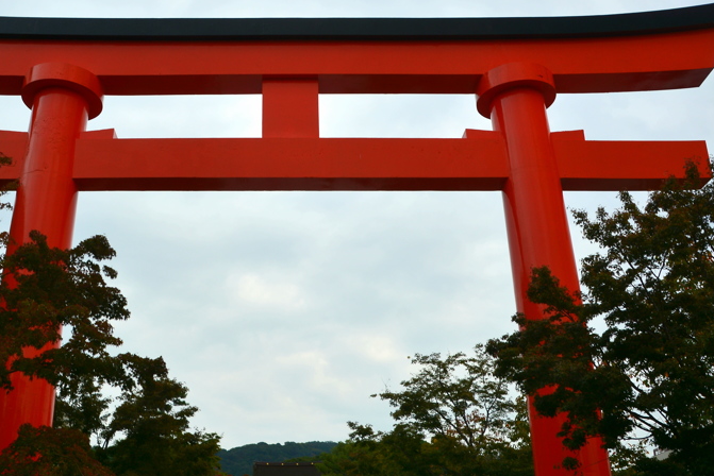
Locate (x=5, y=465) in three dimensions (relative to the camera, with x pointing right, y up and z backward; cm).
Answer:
(-354, -230, -748)

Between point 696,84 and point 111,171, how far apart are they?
1022 centimetres

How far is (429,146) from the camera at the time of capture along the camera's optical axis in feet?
41.6

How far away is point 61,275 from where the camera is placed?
8744mm

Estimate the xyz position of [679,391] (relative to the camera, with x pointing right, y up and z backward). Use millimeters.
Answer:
(3446, -1656, -8546)

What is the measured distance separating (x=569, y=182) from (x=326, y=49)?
4.65m

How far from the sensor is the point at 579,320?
998 cm

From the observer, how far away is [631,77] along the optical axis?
13.8 meters

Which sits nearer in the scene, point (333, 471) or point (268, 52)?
point (268, 52)

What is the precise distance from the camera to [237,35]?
522 inches

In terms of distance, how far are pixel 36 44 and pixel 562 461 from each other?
1069cm

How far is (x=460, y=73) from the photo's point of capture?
533 inches

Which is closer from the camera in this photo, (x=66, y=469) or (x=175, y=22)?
(x=66, y=469)

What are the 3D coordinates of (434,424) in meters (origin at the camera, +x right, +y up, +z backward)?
(1.82, -4.42, -18.35)

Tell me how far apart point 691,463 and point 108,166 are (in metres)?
9.12

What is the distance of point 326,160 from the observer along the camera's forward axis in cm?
1230

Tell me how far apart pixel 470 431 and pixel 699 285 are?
9612 mm

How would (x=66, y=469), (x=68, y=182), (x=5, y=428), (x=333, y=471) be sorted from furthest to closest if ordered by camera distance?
(x=333, y=471)
(x=68, y=182)
(x=5, y=428)
(x=66, y=469)

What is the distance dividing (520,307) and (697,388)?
371cm

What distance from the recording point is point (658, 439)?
352 inches

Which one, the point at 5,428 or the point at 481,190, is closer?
the point at 5,428

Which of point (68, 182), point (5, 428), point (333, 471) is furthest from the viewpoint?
point (333, 471)

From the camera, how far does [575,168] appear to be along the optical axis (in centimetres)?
1282
